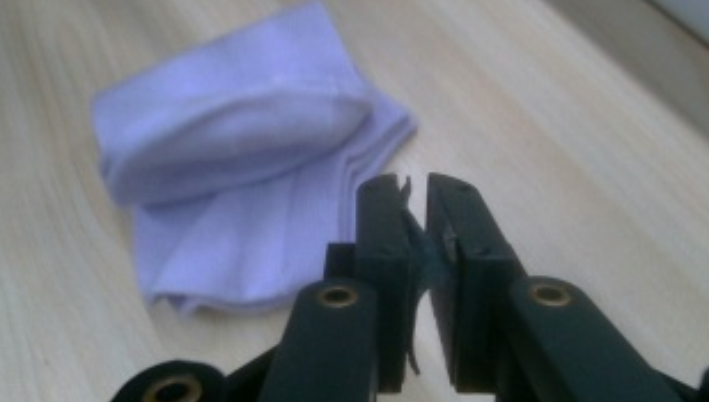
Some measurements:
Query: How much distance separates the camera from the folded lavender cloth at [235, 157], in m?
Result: Around 0.150 m.
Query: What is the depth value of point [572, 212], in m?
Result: Around 0.155 m.
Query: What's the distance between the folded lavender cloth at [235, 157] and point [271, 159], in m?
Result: Around 0.011 m.
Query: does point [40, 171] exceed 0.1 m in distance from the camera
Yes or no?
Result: Yes.
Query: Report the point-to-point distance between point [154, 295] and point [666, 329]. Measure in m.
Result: Around 0.149 m.
